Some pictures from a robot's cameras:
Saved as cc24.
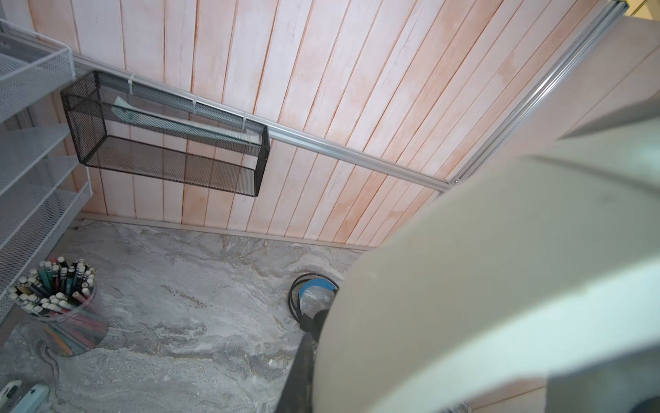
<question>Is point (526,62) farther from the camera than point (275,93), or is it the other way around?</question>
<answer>Point (526,62)</answer>
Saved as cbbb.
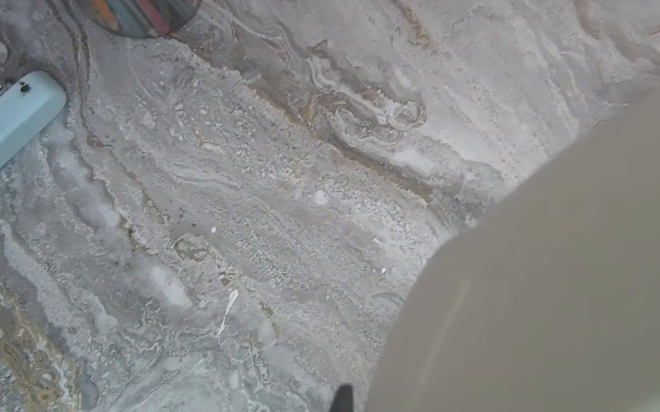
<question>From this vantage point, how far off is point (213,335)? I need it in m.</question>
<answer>0.298 m</answer>
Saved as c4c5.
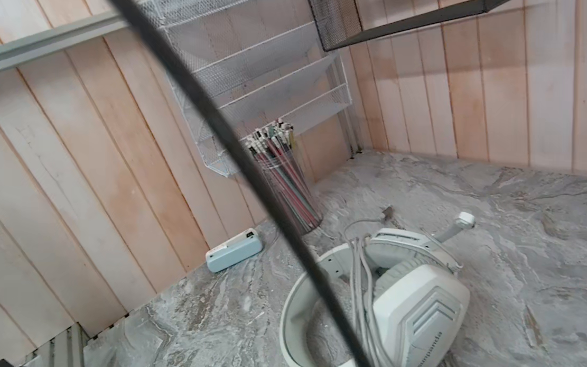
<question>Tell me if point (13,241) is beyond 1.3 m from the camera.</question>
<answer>No</answer>
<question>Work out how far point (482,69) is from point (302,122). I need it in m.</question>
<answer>0.335 m</answer>
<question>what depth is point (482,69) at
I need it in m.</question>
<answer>0.611 m</answer>
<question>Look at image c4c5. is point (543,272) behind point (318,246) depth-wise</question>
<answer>No</answer>
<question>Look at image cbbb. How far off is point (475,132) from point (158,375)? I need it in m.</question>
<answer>0.287 m</answer>
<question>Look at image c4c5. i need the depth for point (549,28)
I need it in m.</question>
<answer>0.511 m</answer>
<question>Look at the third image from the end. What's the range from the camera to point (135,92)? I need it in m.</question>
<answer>0.462 m</answer>
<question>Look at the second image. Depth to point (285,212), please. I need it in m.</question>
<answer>0.312 m</answer>
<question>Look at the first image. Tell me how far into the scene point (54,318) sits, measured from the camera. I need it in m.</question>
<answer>0.354 m</answer>
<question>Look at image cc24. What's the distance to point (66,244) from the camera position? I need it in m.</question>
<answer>0.563 m</answer>
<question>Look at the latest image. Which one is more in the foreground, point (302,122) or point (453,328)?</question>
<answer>Point (453,328)</answer>
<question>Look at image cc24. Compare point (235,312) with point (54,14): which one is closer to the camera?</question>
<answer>Point (54,14)</answer>
